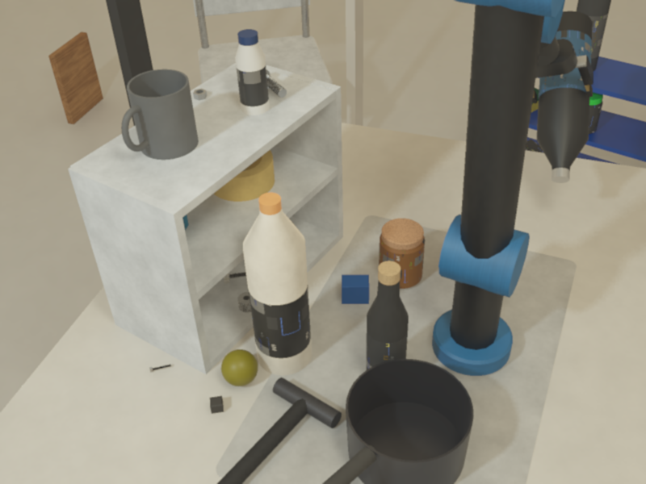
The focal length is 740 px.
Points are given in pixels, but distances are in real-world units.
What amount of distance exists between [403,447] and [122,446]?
1.324ft

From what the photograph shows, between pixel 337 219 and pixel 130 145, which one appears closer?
pixel 130 145

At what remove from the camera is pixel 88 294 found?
7.906 feet

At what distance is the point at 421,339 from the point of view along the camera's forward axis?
1206mm

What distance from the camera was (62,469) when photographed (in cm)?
103.9

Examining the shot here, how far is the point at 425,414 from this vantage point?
108.7 cm

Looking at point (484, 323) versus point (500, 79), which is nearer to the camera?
point (500, 79)

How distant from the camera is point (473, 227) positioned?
983 mm

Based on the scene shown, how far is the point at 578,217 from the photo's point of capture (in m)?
1.438

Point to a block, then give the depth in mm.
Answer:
(216, 404), 1095 mm

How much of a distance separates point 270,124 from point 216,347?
36.6cm

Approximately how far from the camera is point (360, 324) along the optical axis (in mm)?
1235

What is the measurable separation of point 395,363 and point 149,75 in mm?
541

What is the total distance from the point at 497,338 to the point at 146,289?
0.547m

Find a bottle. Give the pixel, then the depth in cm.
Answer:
[565, 102], 128.1 cm

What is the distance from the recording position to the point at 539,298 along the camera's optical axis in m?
1.269

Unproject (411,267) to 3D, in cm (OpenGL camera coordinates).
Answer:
(15.1, -4.3, -126.1)

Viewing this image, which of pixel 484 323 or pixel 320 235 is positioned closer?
pixel 484 323

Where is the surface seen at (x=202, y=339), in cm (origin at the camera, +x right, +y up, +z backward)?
(-18.3, -14.7, -111.9)
